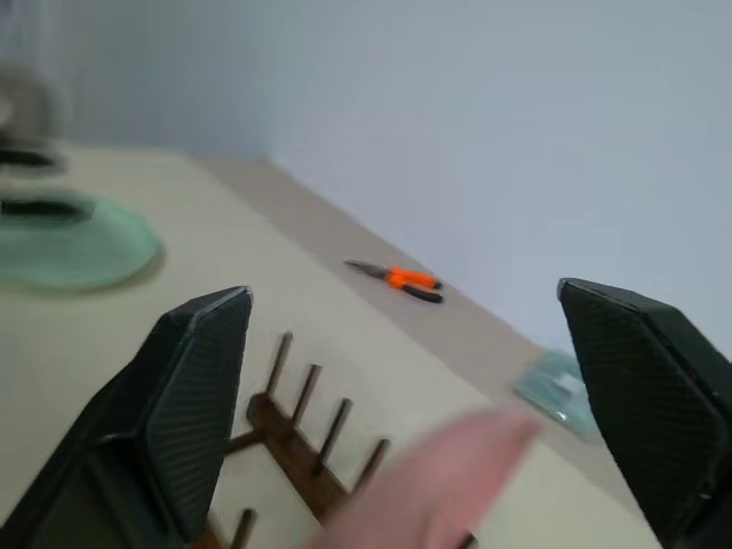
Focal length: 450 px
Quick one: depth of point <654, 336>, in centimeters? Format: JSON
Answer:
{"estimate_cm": 7.0}
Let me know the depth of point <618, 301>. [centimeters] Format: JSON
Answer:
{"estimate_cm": 8.0}
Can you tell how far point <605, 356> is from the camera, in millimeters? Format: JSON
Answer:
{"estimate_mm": 83}
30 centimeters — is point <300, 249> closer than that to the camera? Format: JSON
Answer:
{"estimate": false}
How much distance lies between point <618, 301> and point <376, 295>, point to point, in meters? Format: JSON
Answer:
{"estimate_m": 0.582}
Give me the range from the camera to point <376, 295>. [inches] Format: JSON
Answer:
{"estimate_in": 26.0}
